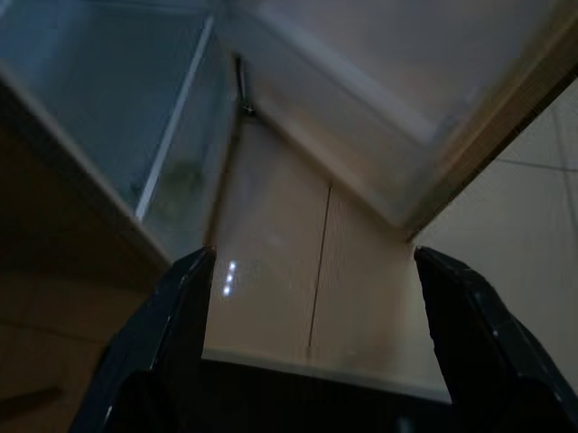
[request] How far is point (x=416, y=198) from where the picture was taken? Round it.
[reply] 60 centimeters
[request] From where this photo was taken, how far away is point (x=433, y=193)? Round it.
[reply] 55 centimeters
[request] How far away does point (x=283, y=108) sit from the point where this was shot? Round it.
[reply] 79 centimeters
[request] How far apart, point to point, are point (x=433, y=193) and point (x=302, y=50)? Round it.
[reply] 30 centimeters
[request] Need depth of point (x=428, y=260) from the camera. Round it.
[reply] 10 centimeters
